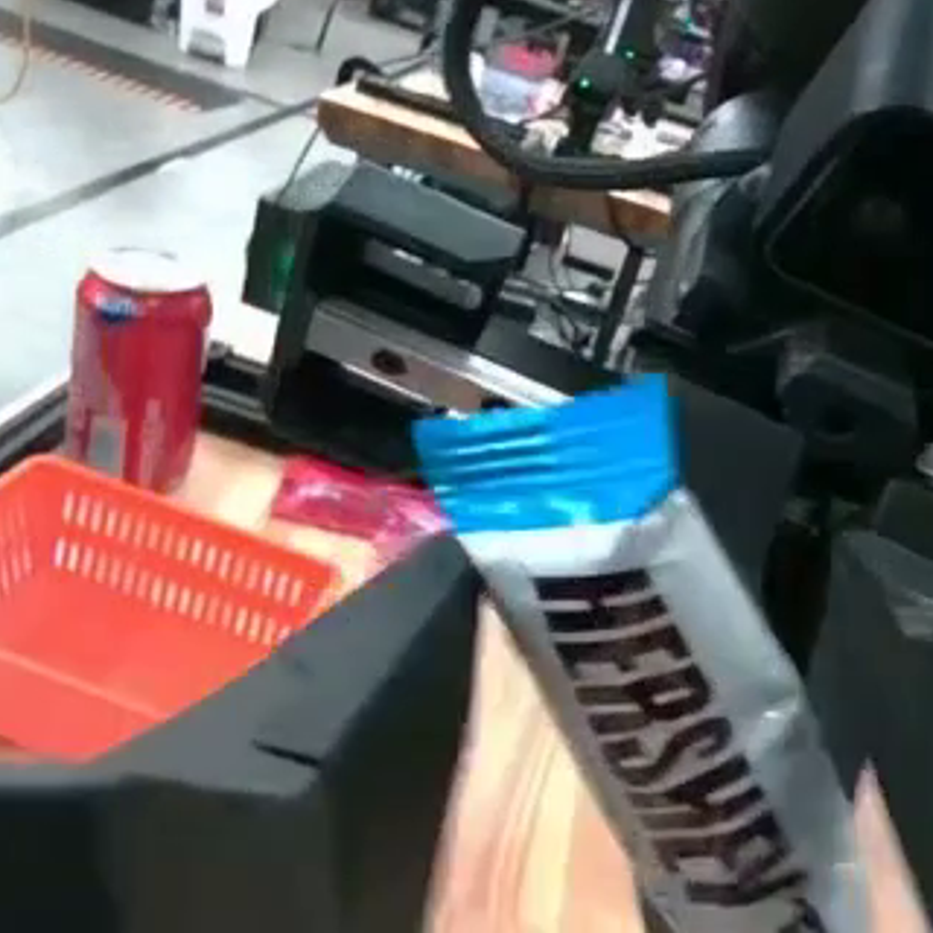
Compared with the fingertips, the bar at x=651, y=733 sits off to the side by 0.3 centimeters to the left.
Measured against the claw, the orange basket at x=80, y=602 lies left.
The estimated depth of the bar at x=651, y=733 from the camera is 9.2 centimeters.
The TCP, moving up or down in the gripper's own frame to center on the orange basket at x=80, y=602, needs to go 17.1 centimeters down.
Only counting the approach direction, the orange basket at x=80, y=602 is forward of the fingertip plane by 27.7 centimeters.
